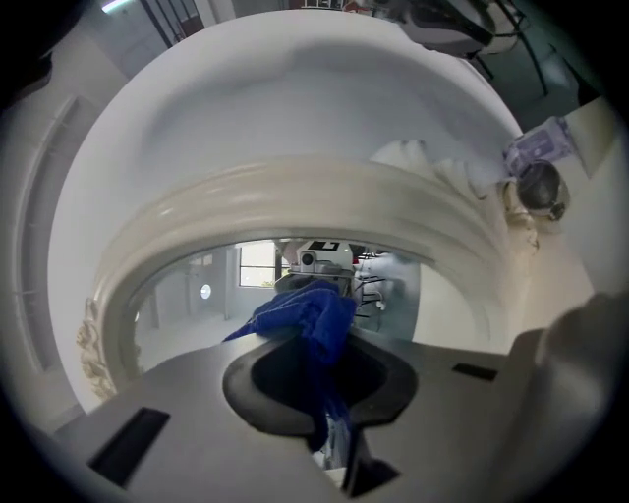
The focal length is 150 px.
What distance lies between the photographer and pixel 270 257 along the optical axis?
5107 millimetres

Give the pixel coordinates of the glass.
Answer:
[196,290]

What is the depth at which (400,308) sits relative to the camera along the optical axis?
1.717 meters

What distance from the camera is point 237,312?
4.762 m

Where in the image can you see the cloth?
[304, 316]

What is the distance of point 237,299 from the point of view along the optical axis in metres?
4.838

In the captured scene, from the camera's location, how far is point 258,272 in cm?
504.2
